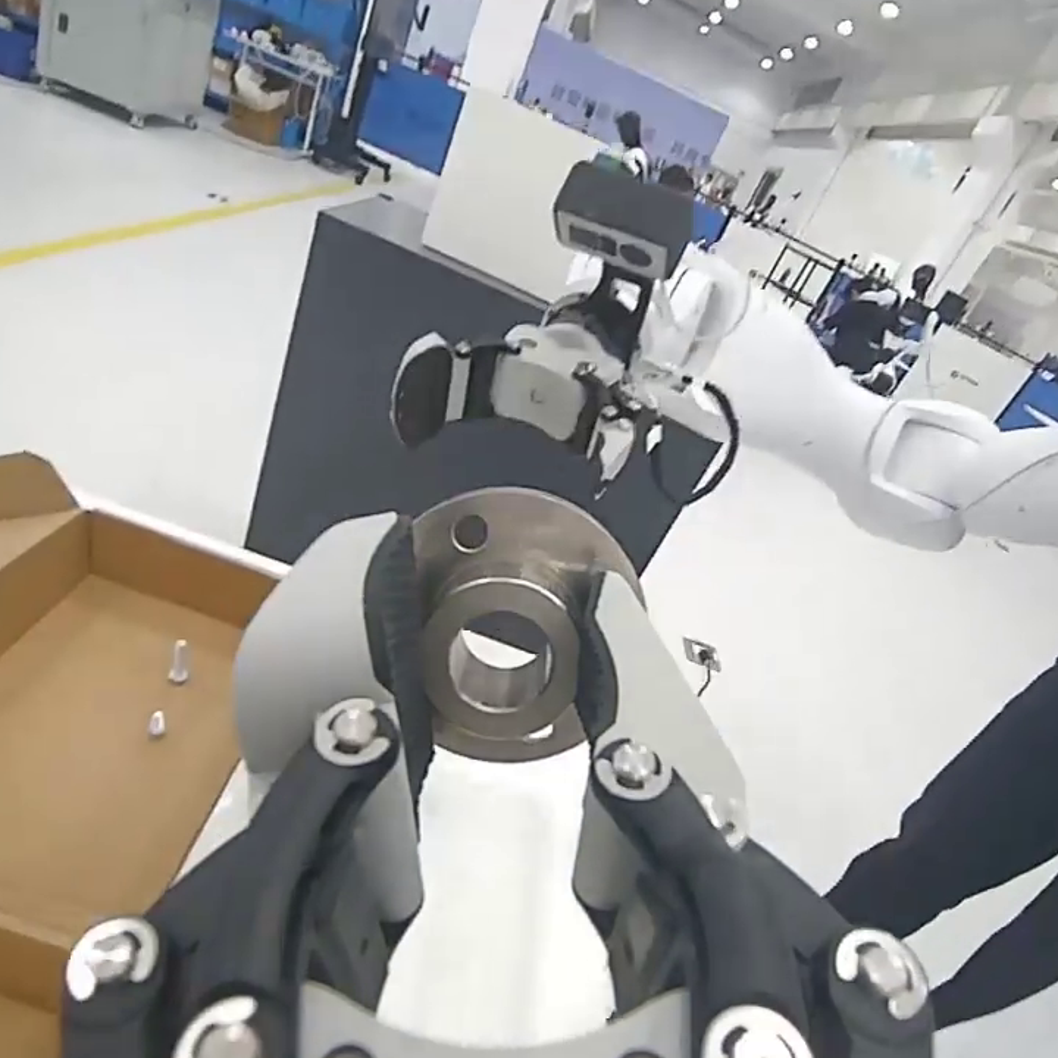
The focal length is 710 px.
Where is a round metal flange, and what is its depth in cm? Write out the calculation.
Position in the image: (507, 565)
Edges: (522, 488), (540, 759)
Span in pixels = sqrt((540 - 522)^2 + (759 - 488)^2) = 272 px
Physical span ≈ 5.3 cm
Distance from the camera = focal length * physical span / span in pixels = 710 * 5.3 / 272 = 13.8 cm
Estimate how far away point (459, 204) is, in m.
1.085
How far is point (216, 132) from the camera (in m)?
5.722
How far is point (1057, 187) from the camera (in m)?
6.001
